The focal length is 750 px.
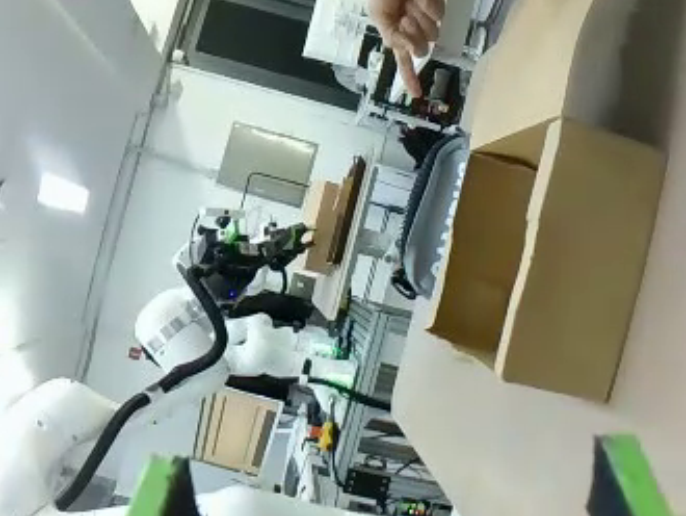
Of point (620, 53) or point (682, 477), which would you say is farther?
point (620, 53)

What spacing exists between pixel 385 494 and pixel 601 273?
2070 millimetres

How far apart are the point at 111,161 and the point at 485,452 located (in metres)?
5.20

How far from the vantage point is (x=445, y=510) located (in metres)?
2.46

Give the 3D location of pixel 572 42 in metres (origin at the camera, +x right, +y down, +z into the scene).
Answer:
(0.163, -0.152, 0.501)

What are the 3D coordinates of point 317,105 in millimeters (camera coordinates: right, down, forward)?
(-211, -1224, 5941)

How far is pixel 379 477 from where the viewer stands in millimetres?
2397

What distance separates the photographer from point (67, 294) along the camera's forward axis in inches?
204.92

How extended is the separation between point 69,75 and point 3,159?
843 mm

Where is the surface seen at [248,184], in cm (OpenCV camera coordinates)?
(-74.9, -58.2, 589.2)

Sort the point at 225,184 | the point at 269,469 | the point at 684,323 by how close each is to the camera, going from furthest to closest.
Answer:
the point at 225,184
the point at 269,469
the point at 684,323

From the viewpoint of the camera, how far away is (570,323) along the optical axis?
488 millimetres

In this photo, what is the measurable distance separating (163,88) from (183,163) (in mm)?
634

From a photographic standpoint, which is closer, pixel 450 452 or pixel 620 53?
pixel 620 53

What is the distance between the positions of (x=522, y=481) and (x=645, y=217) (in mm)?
250

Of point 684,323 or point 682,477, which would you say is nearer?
point 682,477

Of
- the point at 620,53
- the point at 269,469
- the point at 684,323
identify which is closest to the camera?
the point at 684,323

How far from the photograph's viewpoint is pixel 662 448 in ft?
1.34

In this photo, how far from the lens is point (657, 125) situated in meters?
0.52

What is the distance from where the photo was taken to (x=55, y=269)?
4784 millimetres

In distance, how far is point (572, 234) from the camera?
48.6 cm

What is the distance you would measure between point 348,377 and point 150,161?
12.729 feet

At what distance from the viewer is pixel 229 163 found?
5.86 metres
